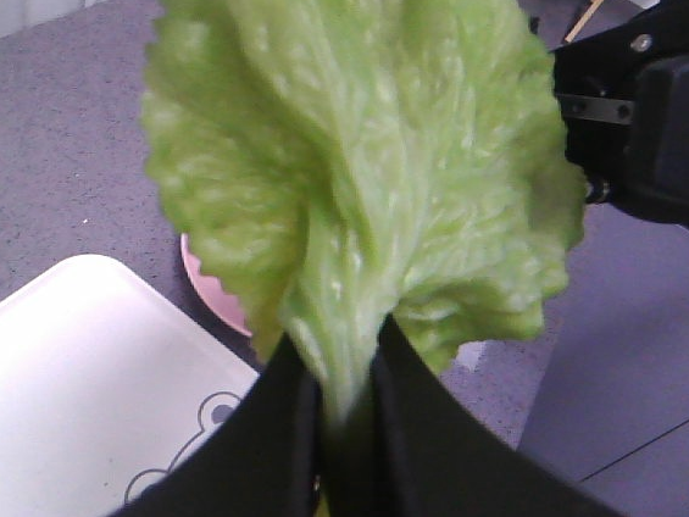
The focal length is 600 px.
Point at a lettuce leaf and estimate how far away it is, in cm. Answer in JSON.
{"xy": [351, 118], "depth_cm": 10.1}
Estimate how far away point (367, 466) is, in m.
0.089
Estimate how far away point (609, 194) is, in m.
0.202
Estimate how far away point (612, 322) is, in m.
1.058
